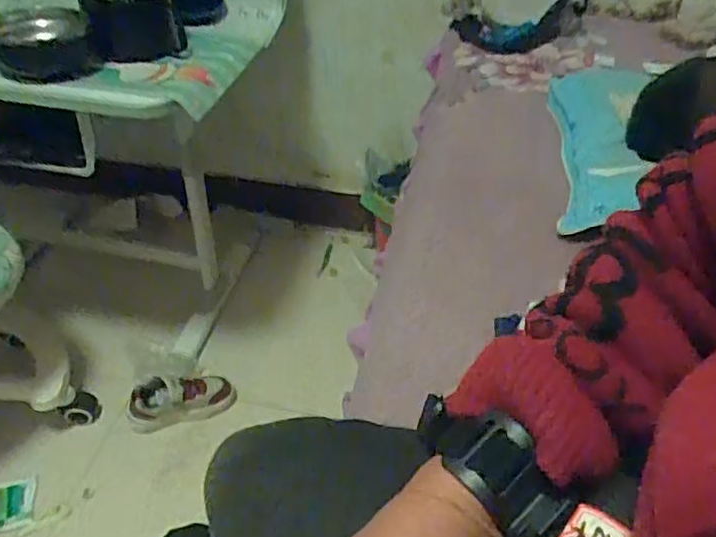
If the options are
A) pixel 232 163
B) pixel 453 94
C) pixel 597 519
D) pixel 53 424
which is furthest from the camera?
pixel 232 163

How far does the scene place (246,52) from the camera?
1199 millimetres

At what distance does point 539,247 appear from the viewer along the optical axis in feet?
2.91

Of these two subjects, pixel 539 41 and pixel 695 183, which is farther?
pixel 539 41

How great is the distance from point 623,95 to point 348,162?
2.642 ft

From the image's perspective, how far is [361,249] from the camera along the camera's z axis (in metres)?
1.96

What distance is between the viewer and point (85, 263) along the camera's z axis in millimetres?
1707

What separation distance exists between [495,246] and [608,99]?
40.3cm

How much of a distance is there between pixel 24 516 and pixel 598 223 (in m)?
1.08

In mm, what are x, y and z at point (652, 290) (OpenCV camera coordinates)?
(127, 10, 287)

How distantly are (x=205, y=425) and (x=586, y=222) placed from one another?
3.011 feet

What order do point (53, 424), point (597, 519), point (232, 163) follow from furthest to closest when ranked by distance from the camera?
point (232, 163) → point (53, 424) → point (597, 519)

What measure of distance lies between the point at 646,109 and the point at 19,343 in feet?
4.19

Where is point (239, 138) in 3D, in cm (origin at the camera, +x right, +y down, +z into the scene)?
(-30.0, -33.0, 174.1)

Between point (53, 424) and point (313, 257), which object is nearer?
point (53, 424)

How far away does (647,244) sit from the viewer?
299 mm

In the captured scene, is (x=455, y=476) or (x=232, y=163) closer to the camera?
(x=455, y=476)

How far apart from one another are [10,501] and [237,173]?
989 millimetres

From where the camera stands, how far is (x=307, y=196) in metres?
1.99

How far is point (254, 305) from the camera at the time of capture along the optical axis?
176.1 centimetres

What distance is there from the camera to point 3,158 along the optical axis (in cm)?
115.3

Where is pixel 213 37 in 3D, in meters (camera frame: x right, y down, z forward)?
(-0.251, -0.403, 1.204)

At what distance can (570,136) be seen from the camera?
918 millimetres
